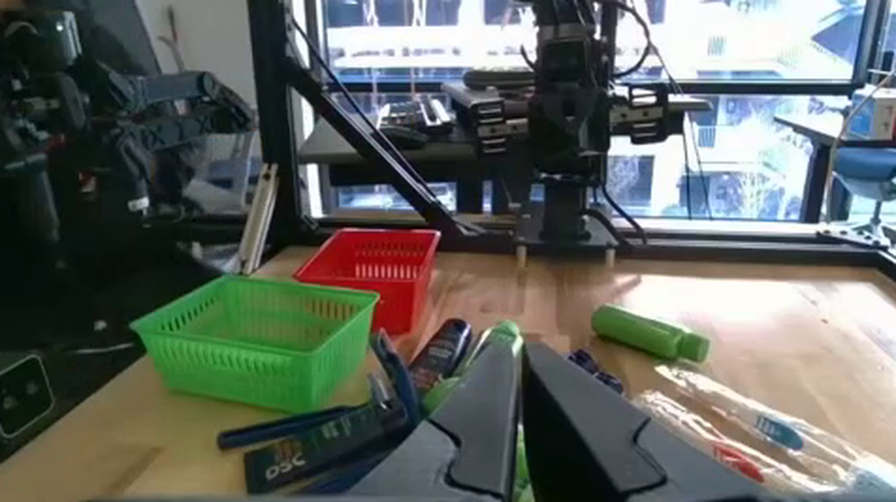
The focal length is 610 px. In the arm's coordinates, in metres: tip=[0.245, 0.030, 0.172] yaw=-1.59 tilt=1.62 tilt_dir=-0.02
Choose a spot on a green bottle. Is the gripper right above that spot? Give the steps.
Green bottle: pixel (657, 337)
Where the gripper would land: below the image
Error right in the image ≈ 0.144 m
Error up in the image ≈ 0.364 m
Image right, in the arm's axes = (cos(yaw), sin(yaw)) = (cos(-1.59), sin(-1.59)) = (-0.019, -1.000)
Image up, in the arm's axes = (-sin(yaw), cos(yaw)) = (1.000, -0.019)
Move = error right × image right + error up × image up = 0.144 × (-0.019, -1.000) + 0.364 × (1.000, -0.019) = (0.361, -0.151) m
Target = tip + move = (0.245, 0.030) + (0.361, -0.151) = (0.606, -0.121) m
Length of the move = √(0.361² + (-0.151)²) = 0.391 m
Lined up (within 0.02 m)? 0.391 ≥ 0.02, so no
